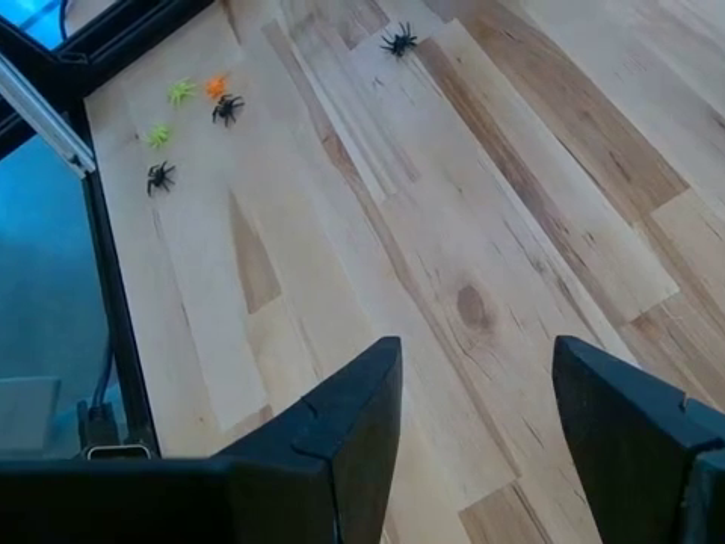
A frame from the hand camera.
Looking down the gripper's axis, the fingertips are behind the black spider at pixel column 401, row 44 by 357 millimeters.
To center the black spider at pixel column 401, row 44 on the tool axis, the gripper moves 43 millimeters left and 90 millimeters up.
